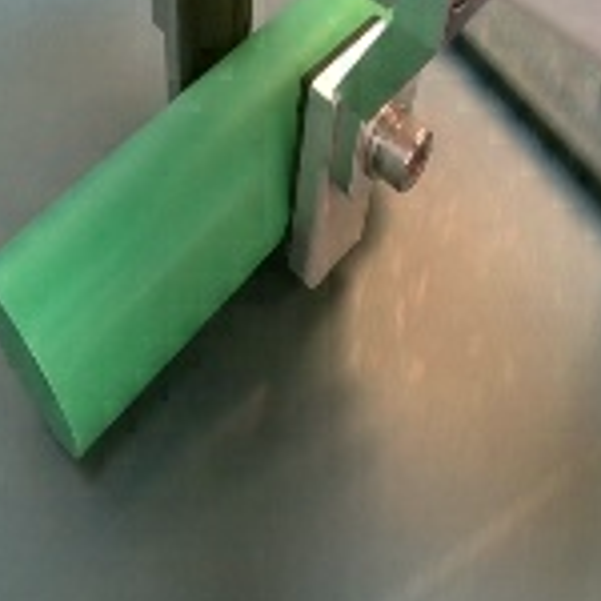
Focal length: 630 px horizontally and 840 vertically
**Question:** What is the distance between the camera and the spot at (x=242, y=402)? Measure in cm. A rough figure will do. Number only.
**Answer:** 13

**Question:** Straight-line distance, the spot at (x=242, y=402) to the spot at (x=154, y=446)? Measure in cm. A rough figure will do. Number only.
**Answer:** 2

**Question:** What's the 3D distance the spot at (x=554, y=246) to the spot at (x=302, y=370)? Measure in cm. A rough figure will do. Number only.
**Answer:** 7

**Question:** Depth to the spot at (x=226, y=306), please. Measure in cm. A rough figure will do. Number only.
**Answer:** 15

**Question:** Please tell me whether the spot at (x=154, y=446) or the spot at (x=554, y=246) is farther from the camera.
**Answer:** spot at (x=554, y=246)

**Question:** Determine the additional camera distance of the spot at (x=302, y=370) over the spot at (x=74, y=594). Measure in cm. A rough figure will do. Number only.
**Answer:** 3

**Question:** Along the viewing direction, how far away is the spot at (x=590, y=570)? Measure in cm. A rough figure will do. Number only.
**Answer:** 12

